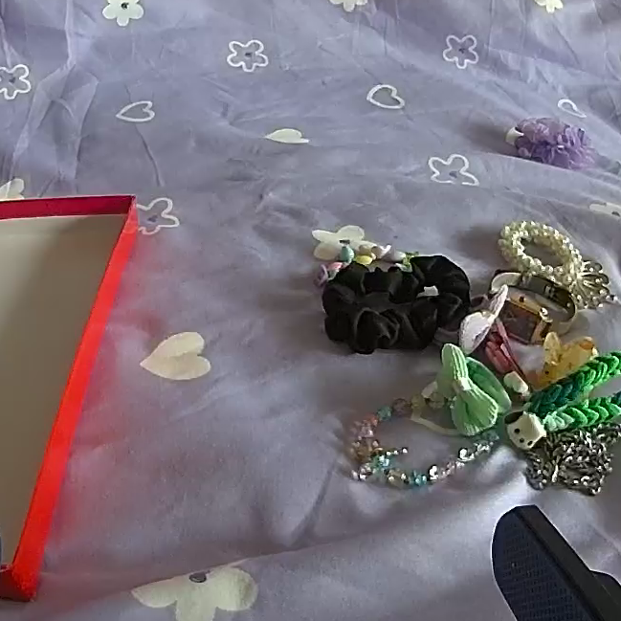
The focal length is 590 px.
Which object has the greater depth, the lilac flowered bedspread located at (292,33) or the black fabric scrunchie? The lilac flowered bedspread is further.
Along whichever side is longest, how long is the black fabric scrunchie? I'd put the black fabric scrunchie at 3.2 inches.
